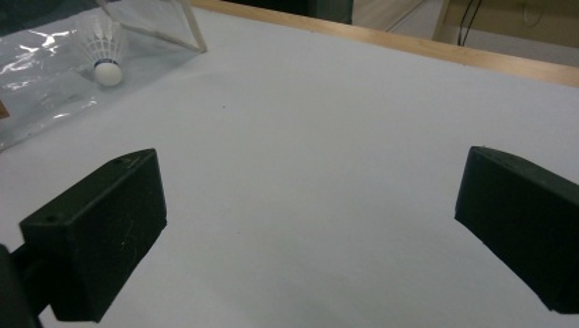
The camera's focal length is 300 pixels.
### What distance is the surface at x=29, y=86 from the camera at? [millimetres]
Maybe 342 millimeters.

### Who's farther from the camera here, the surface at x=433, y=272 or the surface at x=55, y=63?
The surface at x=55, y=63 sits farther back.

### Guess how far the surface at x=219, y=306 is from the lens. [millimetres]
Depth: 162 millimeters.

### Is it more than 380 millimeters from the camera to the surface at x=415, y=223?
no

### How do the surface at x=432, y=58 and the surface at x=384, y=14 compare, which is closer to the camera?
The surface at x=432, y=58 sits closer.

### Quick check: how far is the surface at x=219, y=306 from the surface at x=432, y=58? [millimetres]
Best guess: 381 millimeters.

